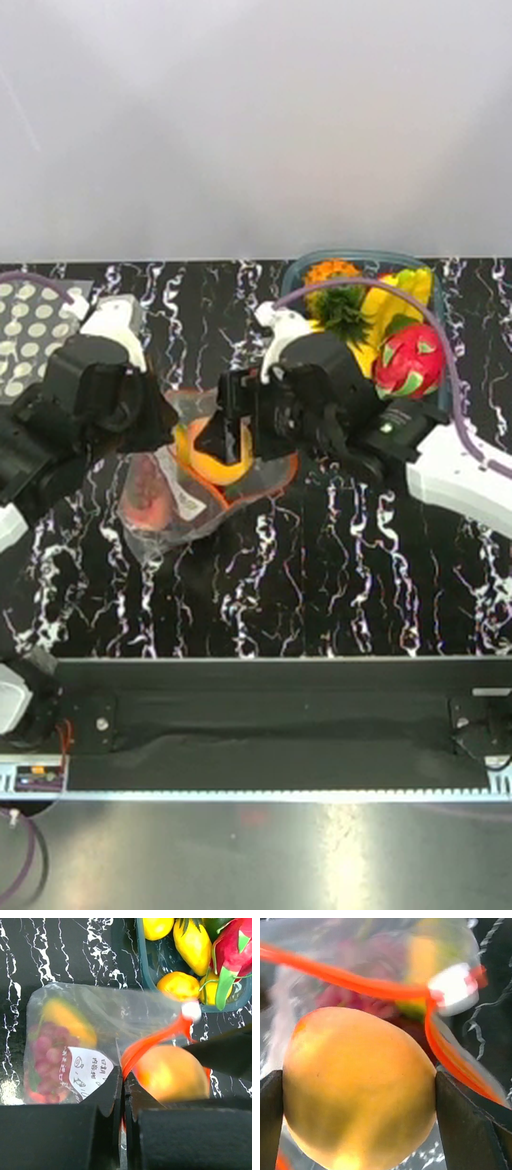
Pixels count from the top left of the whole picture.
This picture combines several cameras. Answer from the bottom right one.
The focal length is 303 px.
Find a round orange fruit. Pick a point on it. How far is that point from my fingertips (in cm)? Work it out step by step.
Where the fingertips would meet: pixel (361, 1079), depth: about 14.9 cm
Round orange fruit: pixel (358, 1087), depth: about 12.5 cm
Ahead = object depth - fingertip depth = 12.5 - 14.9 = -2.4 cm
Right of the fingertips: about -0.1 cm
Down from the fingertips: about 0.0 cm
Straight-line distance = sqrt(ahead^2 + right^2 + down^2) = sqrt((-2.4)^2 + (-0.1)^2 + 0.0^2) = 2.4 cm
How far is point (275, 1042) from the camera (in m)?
0.450
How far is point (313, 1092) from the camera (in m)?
0.127
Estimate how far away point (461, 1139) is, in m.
0.110
